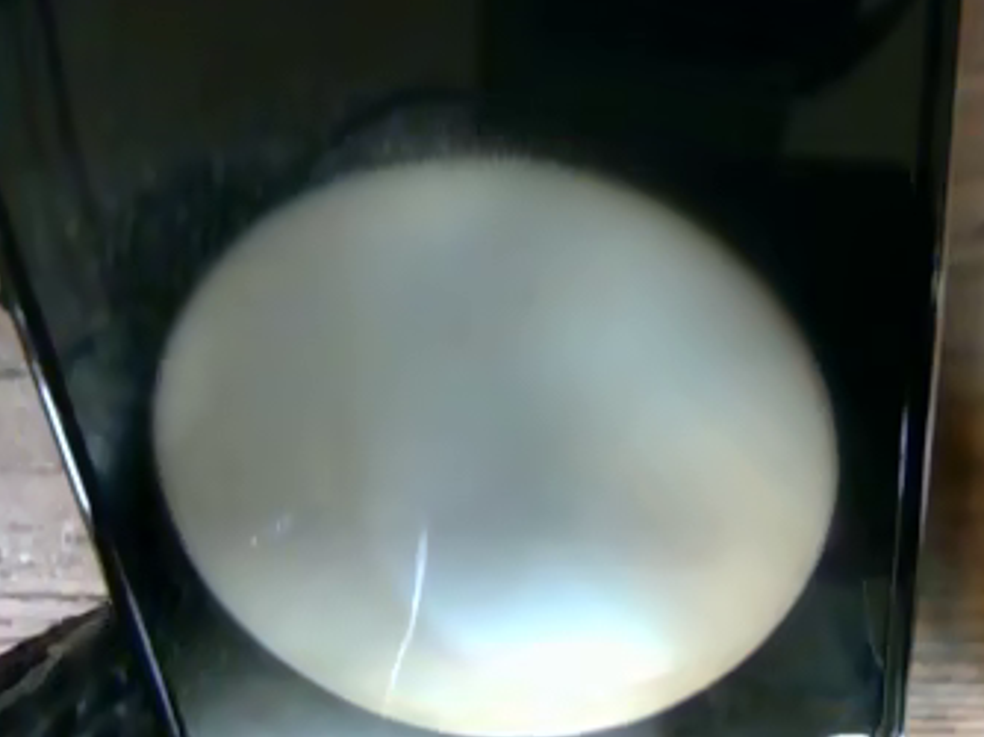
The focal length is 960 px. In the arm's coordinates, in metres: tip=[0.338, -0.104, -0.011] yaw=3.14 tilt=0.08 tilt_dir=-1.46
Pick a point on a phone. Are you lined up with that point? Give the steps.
Phone: pixel (631, 16)
Spot straight below the gripper: (619, 665)
Error right in the image ≈ 0.000 m
Error up in the image ≈ 0.062 m
Image right, in the arm's axes = (cos(yaw), sin(yaw)) = (cos(3.14), sin(3.14)) = (-1.000, 0.002)
Image up, in the arm's axes = (-sin(yaw), cos(yaw)) = (-0.002, -1.000)
Move = error right × image right + error up × image up = 0.000 × (-1.000, 0.002) + 0.062 × (-0.002, -1.000) = (0.000, -0.062) m
New position = tip + move = (0.338, -0.104) + (0.000, -0.062) = (0.338, -0.166) m
Distance to move = √(0.000² + (-0.062)²) = 0.062 m
Lined up (within 0.02 m)? 0.062 ≥ 0.02, so no
